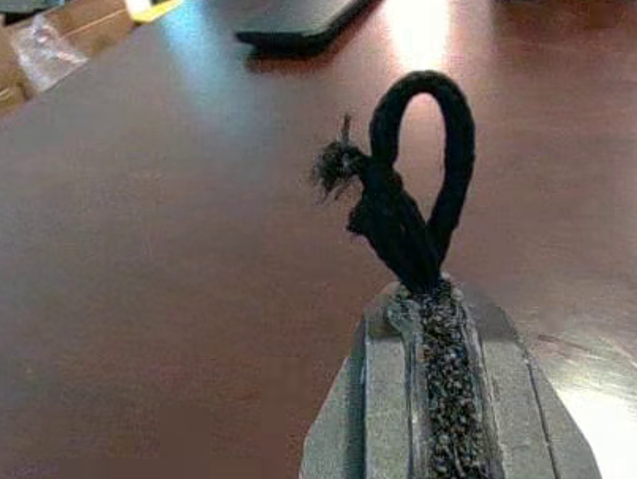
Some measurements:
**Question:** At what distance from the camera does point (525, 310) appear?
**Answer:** 22.6 cm

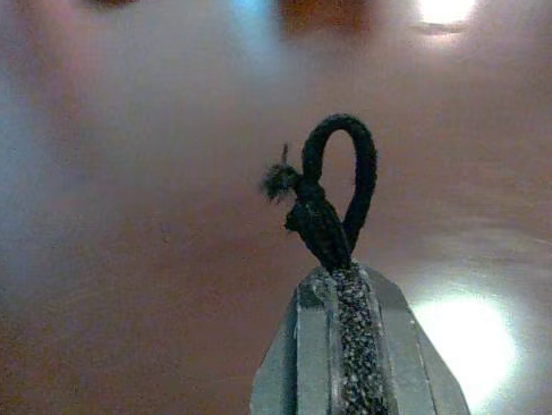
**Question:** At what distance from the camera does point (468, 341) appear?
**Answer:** 15.7 cm

